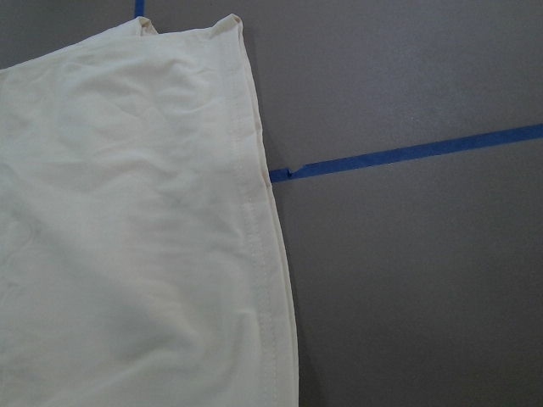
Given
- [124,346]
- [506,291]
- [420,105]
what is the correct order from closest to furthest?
[506,291], [124,346], [420,105]

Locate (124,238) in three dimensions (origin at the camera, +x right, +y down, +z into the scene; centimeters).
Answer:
(-10.8, 2.7, 28.6)

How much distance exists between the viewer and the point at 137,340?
25.6cm

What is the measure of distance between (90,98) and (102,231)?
0.130 meters

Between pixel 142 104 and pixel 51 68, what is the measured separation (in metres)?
0.112

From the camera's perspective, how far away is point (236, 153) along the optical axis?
0.302m

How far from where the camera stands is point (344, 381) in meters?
0.232

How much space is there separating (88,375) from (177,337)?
0.064 m

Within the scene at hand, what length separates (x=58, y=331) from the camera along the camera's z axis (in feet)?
0.886

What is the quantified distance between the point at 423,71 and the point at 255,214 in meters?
0.165

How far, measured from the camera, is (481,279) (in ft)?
0.775

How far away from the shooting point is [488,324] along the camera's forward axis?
227 mm

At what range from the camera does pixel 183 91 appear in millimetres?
337

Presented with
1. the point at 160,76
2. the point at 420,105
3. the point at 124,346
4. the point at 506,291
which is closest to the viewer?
the point at 506,291

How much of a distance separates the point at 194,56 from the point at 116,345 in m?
0.244

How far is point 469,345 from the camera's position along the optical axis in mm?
225

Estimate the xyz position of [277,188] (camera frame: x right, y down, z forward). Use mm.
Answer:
(3, -10, 287)

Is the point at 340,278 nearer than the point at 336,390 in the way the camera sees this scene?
No

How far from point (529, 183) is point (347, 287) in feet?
0.439

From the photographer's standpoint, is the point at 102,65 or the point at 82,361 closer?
the point at 82,361

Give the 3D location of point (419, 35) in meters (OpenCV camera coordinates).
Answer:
(0.115, -0.131, 0.306)

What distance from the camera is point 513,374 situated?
0.216 m

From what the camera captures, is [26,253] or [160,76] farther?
[160,76]
